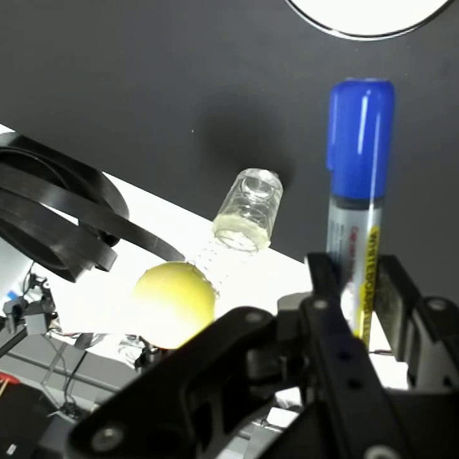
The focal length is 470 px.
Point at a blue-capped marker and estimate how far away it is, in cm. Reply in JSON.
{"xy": [363, 97], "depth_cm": 14.0}
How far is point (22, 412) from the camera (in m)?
1.536
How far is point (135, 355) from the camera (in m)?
1.097
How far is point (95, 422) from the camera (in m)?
0.085
